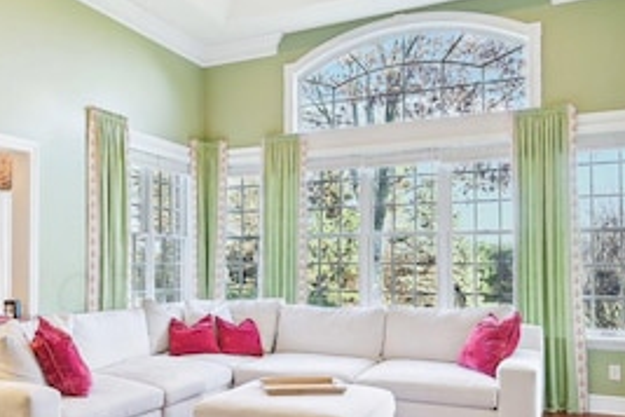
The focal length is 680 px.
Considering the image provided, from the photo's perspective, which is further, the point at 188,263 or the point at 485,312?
the point at 188,263

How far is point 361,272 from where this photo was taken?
20.7 feet

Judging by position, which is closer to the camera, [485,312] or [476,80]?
[485,312]

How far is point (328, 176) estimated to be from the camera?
6542mm

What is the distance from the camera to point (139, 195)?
6081 millimetres

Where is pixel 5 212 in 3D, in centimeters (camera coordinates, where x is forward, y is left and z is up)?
(520, 249, -2)

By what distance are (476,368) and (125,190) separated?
3.07 meters

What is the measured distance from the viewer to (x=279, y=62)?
22.0 feet

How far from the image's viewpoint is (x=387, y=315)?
18.0 feet

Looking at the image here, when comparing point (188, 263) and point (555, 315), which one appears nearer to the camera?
point (555, 315)

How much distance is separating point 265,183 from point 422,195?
1.43 metres

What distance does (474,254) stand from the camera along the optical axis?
6.02m

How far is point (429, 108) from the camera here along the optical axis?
630cm

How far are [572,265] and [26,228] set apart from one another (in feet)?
13.6

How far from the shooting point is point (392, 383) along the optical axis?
179 inches

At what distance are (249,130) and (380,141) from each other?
1.31 m

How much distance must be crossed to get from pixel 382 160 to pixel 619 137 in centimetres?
180

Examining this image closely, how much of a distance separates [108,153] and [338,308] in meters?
2.33

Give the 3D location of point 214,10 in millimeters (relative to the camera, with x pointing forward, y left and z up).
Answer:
(6064, 890, 1691)

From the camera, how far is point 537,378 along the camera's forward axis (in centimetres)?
432

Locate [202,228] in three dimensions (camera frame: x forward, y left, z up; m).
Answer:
(6.71, 1.12, -0.21)
